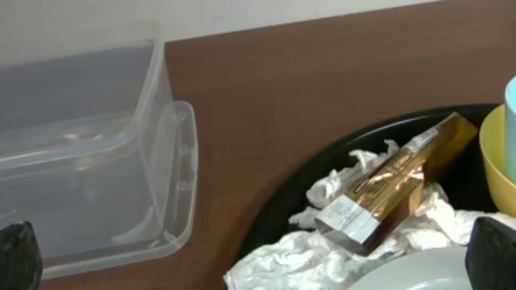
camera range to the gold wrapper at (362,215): 25.5 cm
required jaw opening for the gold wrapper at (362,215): 3.1 cm
